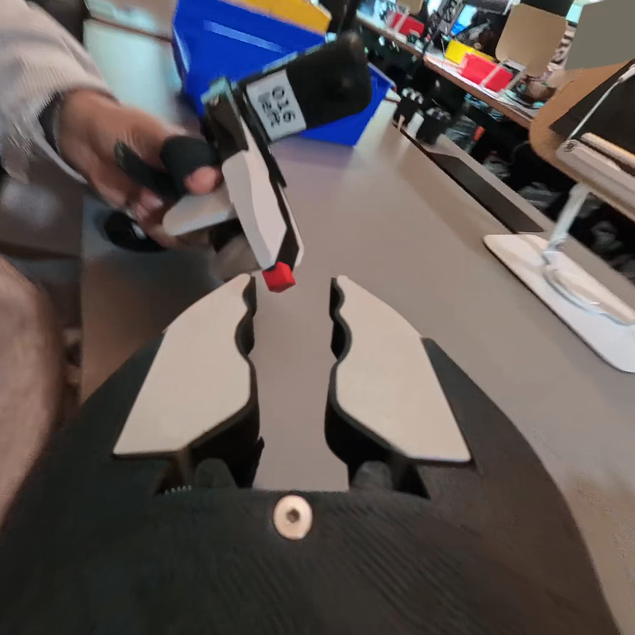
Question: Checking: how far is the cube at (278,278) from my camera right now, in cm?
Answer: It's 13.7 cm away.

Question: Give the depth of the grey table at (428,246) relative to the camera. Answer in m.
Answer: Roughly 0.407 m from the viewpoint.

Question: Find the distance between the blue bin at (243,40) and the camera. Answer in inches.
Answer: About 13.6 in.

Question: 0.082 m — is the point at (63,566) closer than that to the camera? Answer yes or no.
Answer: yes

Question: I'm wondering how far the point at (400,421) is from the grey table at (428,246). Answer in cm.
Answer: Around 37.3 cm.

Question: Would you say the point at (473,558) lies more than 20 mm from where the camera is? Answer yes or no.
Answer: yes

